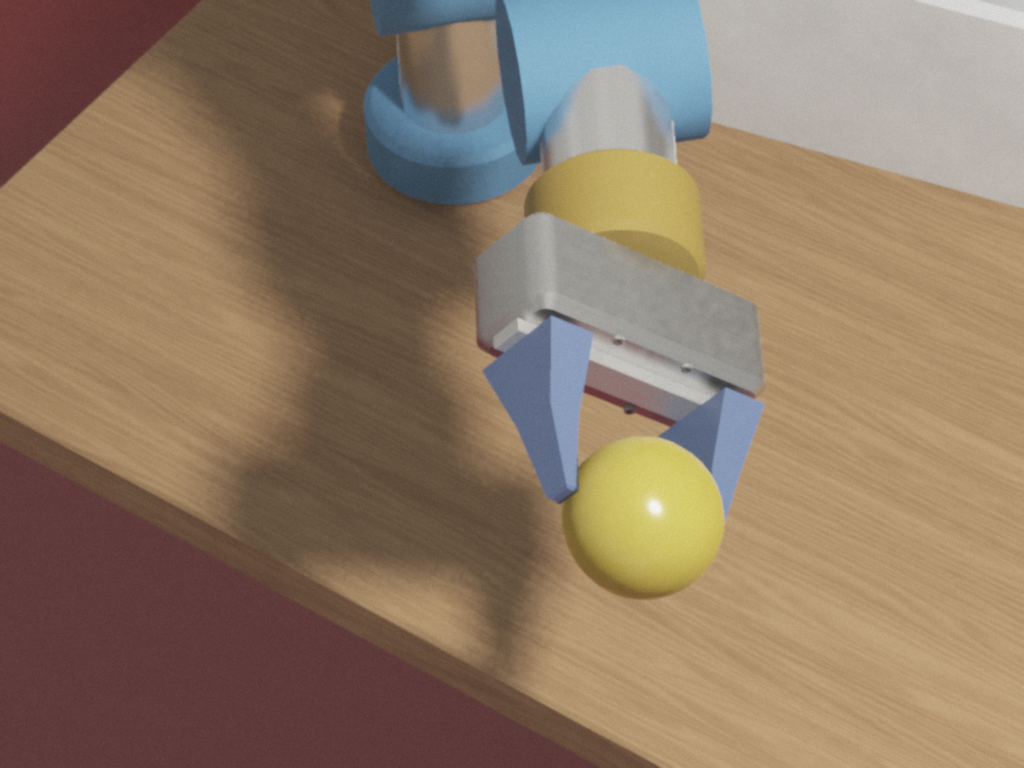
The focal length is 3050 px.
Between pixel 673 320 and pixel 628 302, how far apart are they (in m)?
0.023

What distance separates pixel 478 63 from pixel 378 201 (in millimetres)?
99

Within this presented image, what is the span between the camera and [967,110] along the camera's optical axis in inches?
60.44

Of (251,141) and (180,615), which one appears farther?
(180,615)

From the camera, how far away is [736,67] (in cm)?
157.9

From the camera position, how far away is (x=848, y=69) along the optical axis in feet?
5.079

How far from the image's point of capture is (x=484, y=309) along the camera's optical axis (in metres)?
1.175

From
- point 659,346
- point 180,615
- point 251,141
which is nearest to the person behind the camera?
point 659,346

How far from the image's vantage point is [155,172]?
1.600 metres

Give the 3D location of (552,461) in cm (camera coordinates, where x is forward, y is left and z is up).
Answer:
(113.6, -1.5, -2.9)

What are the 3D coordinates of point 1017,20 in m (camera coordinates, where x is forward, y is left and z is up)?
(1.486, -0.246, 0.177)

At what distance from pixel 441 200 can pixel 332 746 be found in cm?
95.1

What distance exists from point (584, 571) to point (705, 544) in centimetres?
4.7

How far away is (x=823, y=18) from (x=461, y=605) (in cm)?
35.8

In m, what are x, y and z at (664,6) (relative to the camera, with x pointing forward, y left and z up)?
(1.249, -0.062, 0.155)

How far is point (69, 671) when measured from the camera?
98.05 inches

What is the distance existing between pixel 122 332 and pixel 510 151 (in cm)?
21.8

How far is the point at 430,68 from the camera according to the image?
153.2 centimetres

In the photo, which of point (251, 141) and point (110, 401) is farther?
point (251, 141)

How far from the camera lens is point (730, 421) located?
1.188 meters

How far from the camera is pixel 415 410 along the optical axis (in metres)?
1.489

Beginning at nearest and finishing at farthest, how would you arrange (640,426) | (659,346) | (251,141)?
(659,346)
(640,426)
(251,141)
